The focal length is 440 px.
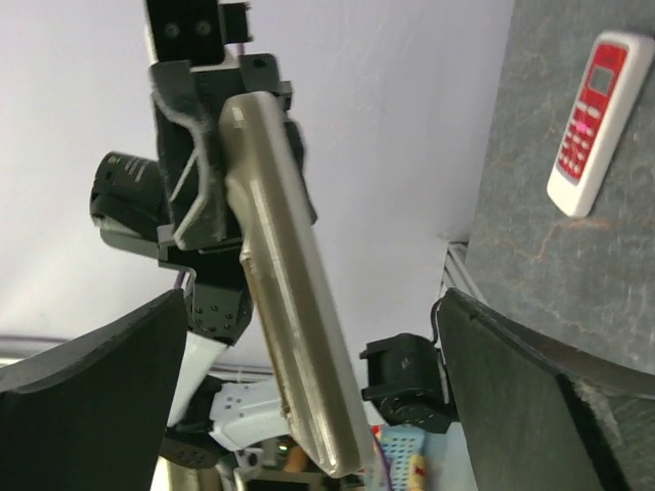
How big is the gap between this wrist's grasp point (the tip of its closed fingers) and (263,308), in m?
0.017

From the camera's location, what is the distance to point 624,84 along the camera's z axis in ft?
0.989

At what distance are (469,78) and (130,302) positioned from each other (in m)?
0.673

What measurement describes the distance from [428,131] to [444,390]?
15.36 inches

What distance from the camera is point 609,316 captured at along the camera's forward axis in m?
0.323

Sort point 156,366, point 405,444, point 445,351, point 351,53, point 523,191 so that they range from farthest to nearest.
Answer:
point 405,444 → point 351,53 → point 523,191 → point 445,351 → point 156,366

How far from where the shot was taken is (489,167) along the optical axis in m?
0.580

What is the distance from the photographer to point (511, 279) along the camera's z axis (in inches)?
19.41

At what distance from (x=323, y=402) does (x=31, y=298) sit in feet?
2.790

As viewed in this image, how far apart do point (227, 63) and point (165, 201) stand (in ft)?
0.320

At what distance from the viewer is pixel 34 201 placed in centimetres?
71.8

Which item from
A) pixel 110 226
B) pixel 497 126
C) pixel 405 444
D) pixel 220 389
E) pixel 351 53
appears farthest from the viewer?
pixel 405 444

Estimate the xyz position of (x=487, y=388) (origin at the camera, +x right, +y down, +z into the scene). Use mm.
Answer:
(39, 35, 108)

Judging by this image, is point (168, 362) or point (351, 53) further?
point (351, 53)

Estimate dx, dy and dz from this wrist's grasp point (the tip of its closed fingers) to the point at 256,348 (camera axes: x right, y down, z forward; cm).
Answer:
(-12.2, 16.6, 63.5)

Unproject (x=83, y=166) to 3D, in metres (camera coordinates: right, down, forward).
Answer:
(-0.391, -0.127, 0.695)

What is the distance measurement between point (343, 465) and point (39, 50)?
0.744 m

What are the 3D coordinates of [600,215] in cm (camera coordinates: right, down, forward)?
(20.8, -2.3, 34.1)

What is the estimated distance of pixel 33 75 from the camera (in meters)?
0.644

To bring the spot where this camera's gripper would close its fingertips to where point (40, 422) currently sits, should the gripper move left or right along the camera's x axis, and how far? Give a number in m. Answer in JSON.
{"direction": "left", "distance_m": 0.040}

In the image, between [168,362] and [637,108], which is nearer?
[168,362]

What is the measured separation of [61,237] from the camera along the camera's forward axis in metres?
0.742

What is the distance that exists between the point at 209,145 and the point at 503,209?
45.4cm

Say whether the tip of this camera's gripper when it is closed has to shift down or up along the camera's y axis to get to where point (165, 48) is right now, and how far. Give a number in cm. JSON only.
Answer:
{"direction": "up", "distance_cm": 13.1}

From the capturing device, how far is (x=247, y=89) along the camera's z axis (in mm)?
224

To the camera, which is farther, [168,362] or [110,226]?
[110,226]

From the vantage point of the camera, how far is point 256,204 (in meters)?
0.144
